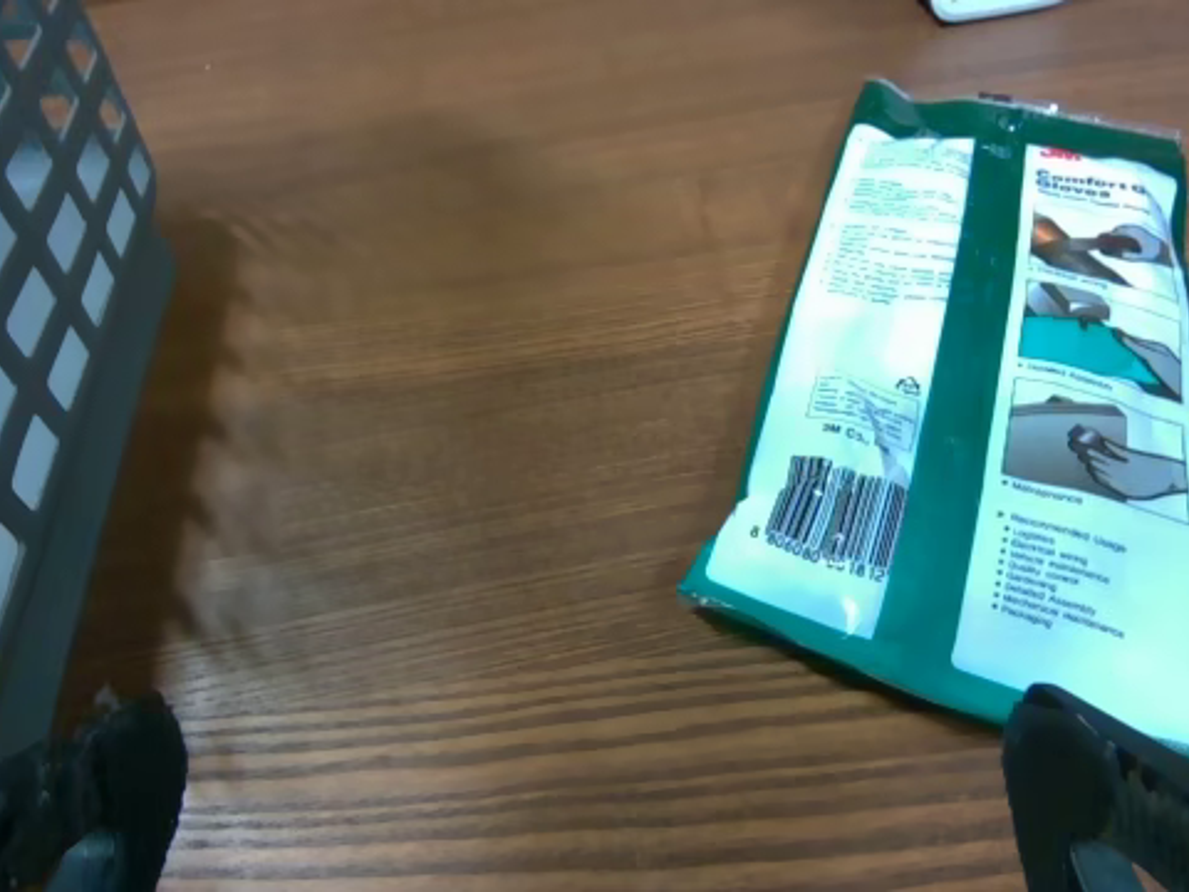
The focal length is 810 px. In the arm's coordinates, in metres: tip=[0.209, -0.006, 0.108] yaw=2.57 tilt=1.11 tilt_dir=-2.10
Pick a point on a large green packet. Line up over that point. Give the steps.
Large green packet: at (962, 541)
Where the gripper would land: below the picture
Gap right in the picture ~ 0.095 m
Gap up in the picture ~ 0.086 m
Picture right, in the arm's axes = (cos(yaw), sin(yaw)) = (cos(2.57), sin(2.57)) = (-0.841, 0.541)
Picture up, in the arm's axes = (-sin(yaw), cos(yaw)) = (-0.541, -0.841)
Move = gap right * picture right + gap up * picture up = 0.095 * (-0.841, 0.541) + 0.086 * (-0.541, -0.841) = (-0.126, -0.021) m
New position = tip + move = (0.209, -0.006) + (-0.126, -0.021) = (0.083, -0.027) m
Length of the move = sqrt((-0.126)**2 + (-0.021)**2) = 0.128 m
Already lined up (within 0.02 m)? 0.128 >= 0.02, so no
